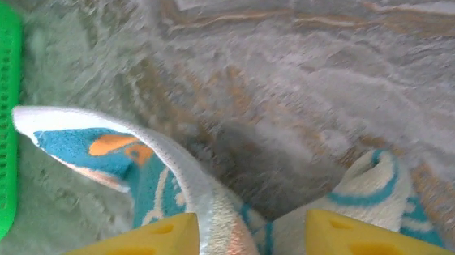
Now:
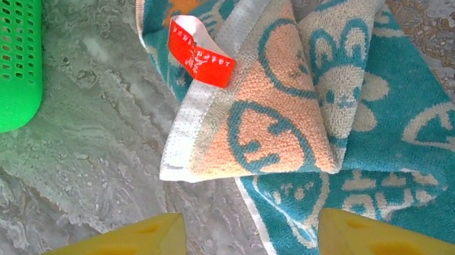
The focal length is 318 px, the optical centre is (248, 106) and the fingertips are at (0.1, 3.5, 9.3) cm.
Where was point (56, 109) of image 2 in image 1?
[31, 228]
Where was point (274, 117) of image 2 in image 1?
out of view
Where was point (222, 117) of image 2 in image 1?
out of view
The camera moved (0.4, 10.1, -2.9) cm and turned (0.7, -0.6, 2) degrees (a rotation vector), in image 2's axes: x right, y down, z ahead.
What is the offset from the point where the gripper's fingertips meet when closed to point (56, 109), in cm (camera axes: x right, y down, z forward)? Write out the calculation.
Same point in image 1: (31, 228)
Lens distortion: small
Without the rotation = (31, 228) rotated by (-0.7, 0.6, -2) degrees = (39, 239)
Parallax in y = 239 - 109 = 130 px
Pixels from centre = 239 - 106 = 133 px
Depth = (focal length * move down - pixels from centre * move ahead) / parallax = (318 * 10.1 - 133 * (-2.9)) / 130 = (3211.8 - (-385.7)) / 130 = 3597.5 / 130 = 27.7 cm
Right of the camera ≈ -16.9 cm
Down from the camera ≈ 0.3 cm
Offset = (right, down, depth) - fingertips = (-16.9, 0.3, 27.7) - (0.1, 3.5, 9.3) = (-17.0, -3.2, 18.4) cm
Between the fingers? no
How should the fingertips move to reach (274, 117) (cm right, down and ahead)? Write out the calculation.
Same point in image 1: out of view, so can't triangulate
Depth by eye ≈ 16.4 cm
Right of the camera = (x - centre x) * depth / focal length = (274 - 248) * 16.4 / 318 = 1.3 cm
Down from the camera = (y - centre y) * depth / focal length = (117 - 106) * 16.4 / 318 = 0.6 cm
Offset = (right, down, depth) - fingertips = (1.3, 0.6, 16.4) - (0.1, 3.5, 9.3) = (1.2, -2.9, 7.1) cm
Between the fingers? no
